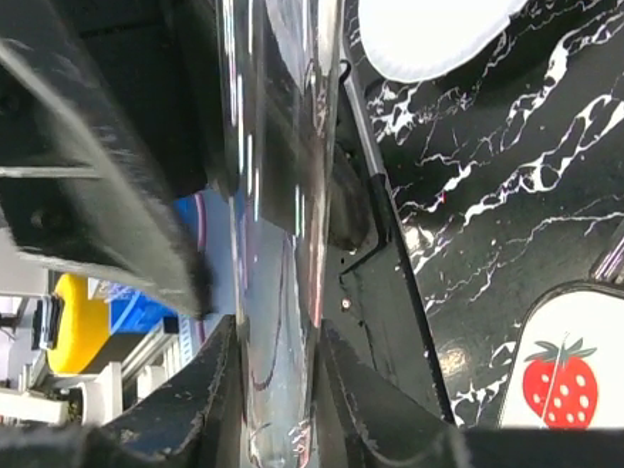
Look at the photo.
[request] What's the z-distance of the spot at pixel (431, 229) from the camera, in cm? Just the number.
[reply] 46.7
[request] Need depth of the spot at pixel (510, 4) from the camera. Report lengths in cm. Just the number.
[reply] 37.6
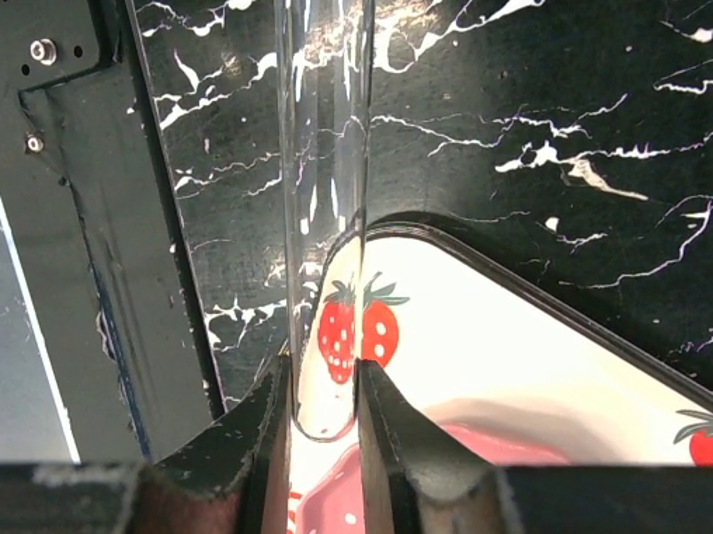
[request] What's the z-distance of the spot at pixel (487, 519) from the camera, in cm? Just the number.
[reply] 3.9
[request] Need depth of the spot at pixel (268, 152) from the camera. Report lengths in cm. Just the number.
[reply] 28.9
